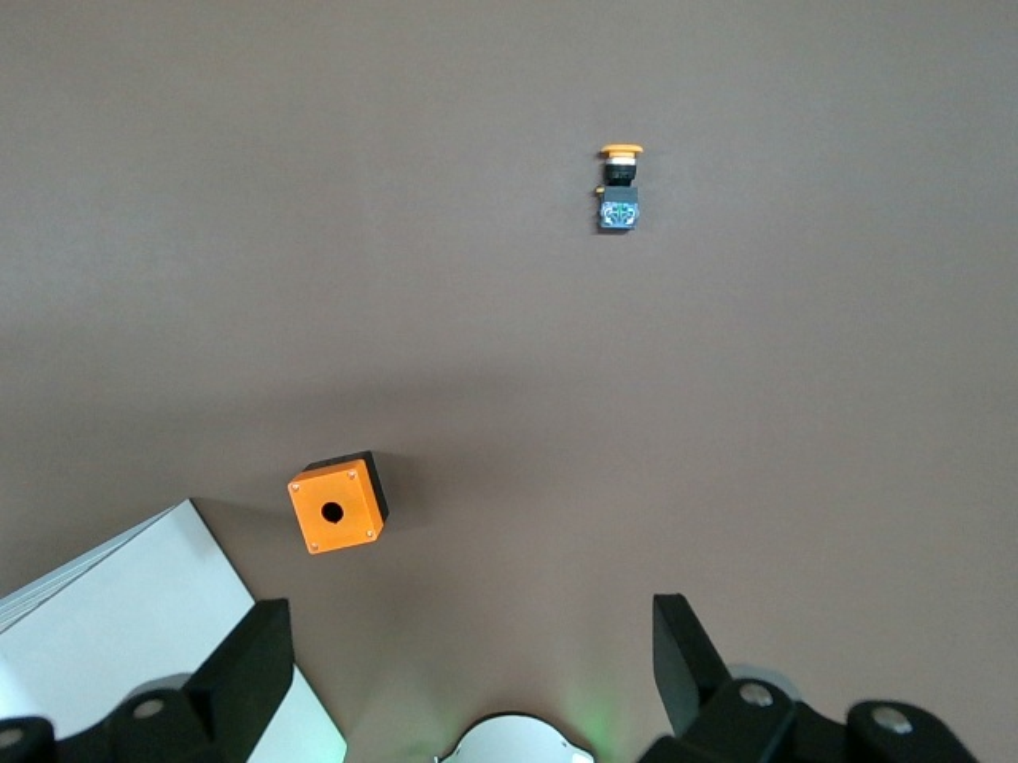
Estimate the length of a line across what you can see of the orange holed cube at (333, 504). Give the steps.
Real span ~ 8.5 cm
Endpoints: (297, 515), (381, 491)
Span in pixels = sqrt((381 - 297)**2 + (515 - 491)**2) = 87 px
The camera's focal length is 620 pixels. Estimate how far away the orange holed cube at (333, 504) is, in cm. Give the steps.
Depth = focal length * real span / span in pixels = 620 * 8.5 / 87 = 60.6 cm
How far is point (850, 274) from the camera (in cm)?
61.6
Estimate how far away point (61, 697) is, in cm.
43.1
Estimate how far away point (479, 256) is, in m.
0.620
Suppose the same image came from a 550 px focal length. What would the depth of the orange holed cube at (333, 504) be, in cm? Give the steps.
Depth = focal length * real span / span in pixels = 550 * 8.5 / 87 = 53.7 cm
